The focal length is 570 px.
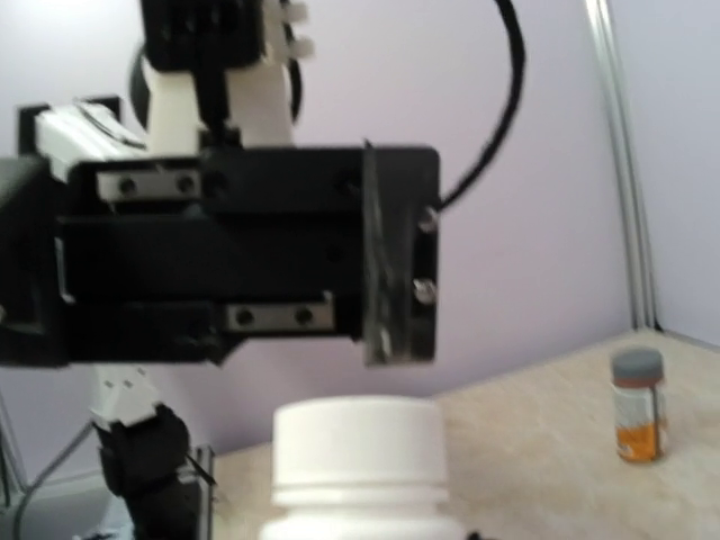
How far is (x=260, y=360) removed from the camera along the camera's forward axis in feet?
2.59

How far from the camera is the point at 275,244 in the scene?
0.590ft

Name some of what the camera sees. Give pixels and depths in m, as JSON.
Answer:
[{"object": "white plastic capped bottle", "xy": [360, 456], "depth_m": 0.077}]

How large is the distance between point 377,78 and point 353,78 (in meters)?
0.03

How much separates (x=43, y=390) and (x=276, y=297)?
699mm

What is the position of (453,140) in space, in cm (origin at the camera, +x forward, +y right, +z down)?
(82.6, 14.7, -19.2)

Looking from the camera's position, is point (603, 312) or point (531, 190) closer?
point (531, 190)

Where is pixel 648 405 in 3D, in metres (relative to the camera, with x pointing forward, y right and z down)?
(0.504, 0.281, 0.129)

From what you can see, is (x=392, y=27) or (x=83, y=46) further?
(x=392, y=27)

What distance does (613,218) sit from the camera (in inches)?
35.76

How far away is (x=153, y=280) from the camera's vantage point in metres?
0.18

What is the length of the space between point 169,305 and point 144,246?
0.02 metres

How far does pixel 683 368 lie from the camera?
702mm

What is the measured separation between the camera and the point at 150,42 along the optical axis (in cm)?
16.6

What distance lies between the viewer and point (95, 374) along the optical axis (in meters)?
0.51

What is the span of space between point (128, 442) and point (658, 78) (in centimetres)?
84.9

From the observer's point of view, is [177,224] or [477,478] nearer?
[177,224]

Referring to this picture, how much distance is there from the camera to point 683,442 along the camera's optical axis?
537mm
